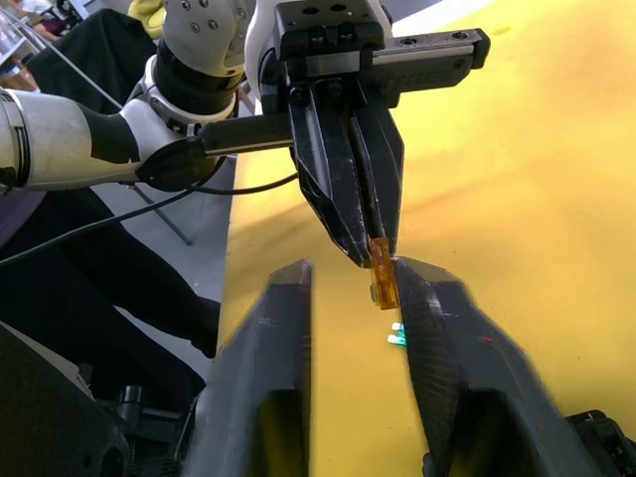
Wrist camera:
Estimate depth: the small orange-yellow fuse near <381, 273>. Report lengths in cm. A rough figure will do. Write numbers in words.
Answer:
ten centimetres
What's the depth to the spot at <312, 37>, in cm? A rough figure will do. Write numbers in words.
Answer:
fourteen centimetres
what is distance of the spot at <30, 183> to the camera
Report lengths in cm. A rough figure will do. Write numbers in words.
Answer:
twenty-seven centimetres
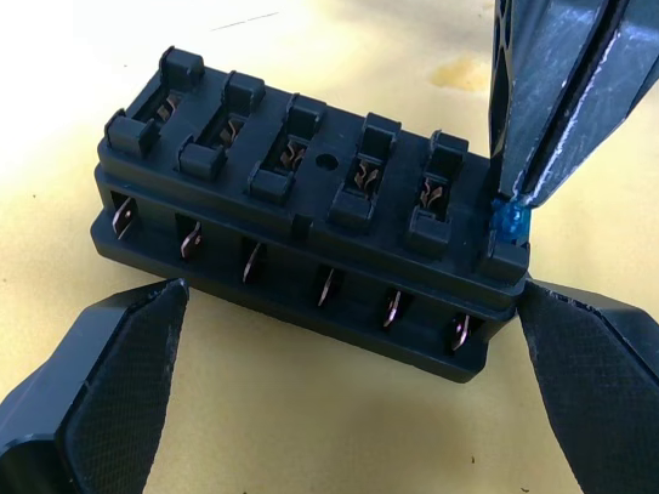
Estimate depth: the spot at <28, 215>. Report lengths in cm. A rough figure will do. Write numbers in words.
Answer:
twelve centimetres
What's the depth to the small blue fuse near <509, 223>, in cm? A rough figure will do. Write numbers in words.
Answer:
ten centimetres
what is distance of the spot at <229, 199> to the camera
Report lengths in cm. A rough figure will do. Write numbers in words.
Answer:
ten centimetres
